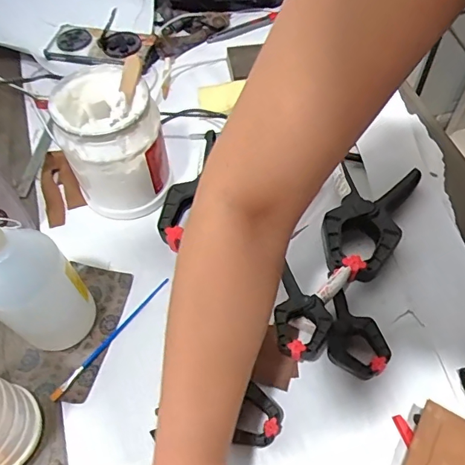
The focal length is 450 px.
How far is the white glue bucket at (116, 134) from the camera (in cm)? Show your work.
Opposite edges: (79, 70), (149, 214)
Real span parallel to the image plane ≈ 19.2 cm
Span in the image = √((149 - 79)² + (214 - 70)²) = 160 px
Distance from the camera = focal length · real span / span in the image = 450 · 19.2 / 160 = 54.0 cm
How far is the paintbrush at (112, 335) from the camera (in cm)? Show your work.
Opposite edges: (168, 279), (52, 400)
Real span parallel to the image plane ≈ 18.1 cm
Span in the image = √((168 - 52)² + (400 - 279)²) = 168 px
Distance from the camera = focal length · real span / span in the image = 450 · 18.1 / 168 = 48.5 cm
